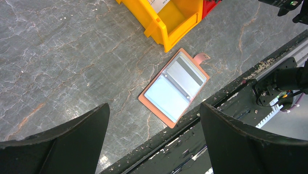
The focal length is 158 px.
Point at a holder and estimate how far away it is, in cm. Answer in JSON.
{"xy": [174, 87], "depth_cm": 35.2}
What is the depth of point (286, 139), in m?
0.07
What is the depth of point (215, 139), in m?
0.11
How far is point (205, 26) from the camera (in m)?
0.40
